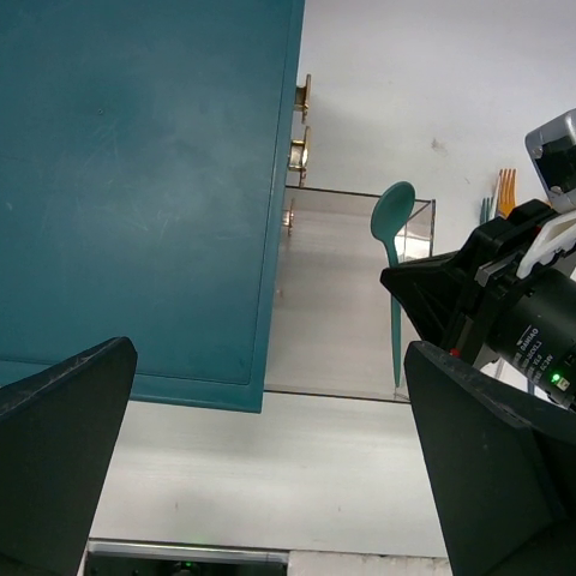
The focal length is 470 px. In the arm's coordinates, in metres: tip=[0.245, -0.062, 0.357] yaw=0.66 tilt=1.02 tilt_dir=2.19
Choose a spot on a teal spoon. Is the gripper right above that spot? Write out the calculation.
Teal spoon: pixel (394, 207)
Where the gripper would land: (263, 354)
Gap right in the picture ≈ 0.089 m
Gap up in the picture ≈ 0.102 m
Picture right, in the arm's axes = (cos(yaw), sin(yaw)) = (cos(0.66), sin(0.66)) = (0.790, 0.613)
Picture up, in the arm's axes = (-sin(yaw), cos(yaw)) = (-0.613, 0.790)
Move = gap right × picture right + gap up × picture up = 0.089 × (0.790, 0.613) + 0.102 × (-0.613, 0.790) = (0.008, 0.135) m
Goal = tip + move = (0.245, -0.062) + (0.008, 0.135) = (0.253, 0.073) m
Distance to move = √(0.008² + 0.135²) = 0.135 m
Lined up (within 0.02 m)? 0.135 ≥ 0.02, so no
